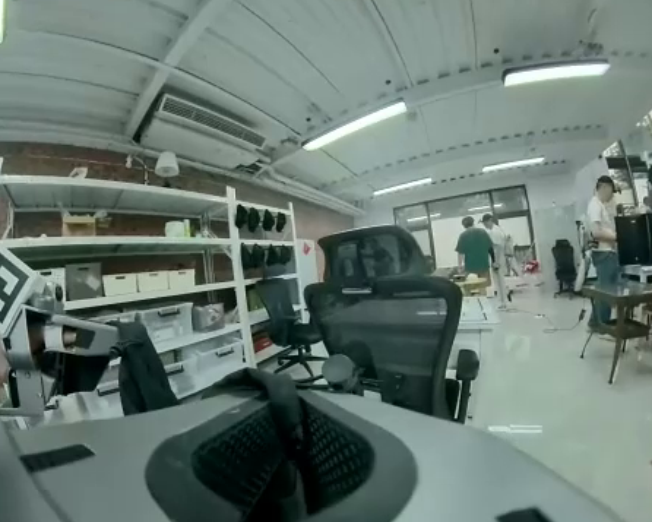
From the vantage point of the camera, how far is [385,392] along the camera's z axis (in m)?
0.67

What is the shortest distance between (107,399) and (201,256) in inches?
72.89

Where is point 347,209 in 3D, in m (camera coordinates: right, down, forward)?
(0.579, -1.368, 5.943)

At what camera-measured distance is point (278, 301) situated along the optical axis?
7.675 feet

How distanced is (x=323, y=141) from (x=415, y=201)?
13.580 feet

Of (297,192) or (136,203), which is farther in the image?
(297,192)

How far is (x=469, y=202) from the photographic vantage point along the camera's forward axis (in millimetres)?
5318

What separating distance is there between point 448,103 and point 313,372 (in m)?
3.69

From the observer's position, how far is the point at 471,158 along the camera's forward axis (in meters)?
3.91

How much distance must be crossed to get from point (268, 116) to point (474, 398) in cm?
304.5

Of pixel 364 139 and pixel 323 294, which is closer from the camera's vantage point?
pixel 323 294

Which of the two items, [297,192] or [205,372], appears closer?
[205,372]

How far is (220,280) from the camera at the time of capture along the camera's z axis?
264.8cm

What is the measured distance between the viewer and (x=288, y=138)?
2389 mm

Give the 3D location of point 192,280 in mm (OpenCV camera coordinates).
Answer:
(-1188, 161, 1753)

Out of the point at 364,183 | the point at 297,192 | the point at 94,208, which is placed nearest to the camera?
the point at 94,208

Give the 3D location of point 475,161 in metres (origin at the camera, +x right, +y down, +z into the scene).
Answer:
(3.247, -2.127, 4.255)

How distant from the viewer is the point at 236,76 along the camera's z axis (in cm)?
170.3

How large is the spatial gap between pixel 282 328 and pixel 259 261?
79.1 centimetres

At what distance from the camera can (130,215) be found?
1.77 metres

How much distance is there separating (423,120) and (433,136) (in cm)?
60.4

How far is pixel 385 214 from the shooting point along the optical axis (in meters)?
6.20

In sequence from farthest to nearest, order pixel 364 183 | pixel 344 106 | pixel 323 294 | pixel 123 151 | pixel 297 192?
pixel 364 183 → pixel 297 192 → pixel 344 106 → pixel 123 151 → pixel 323 294
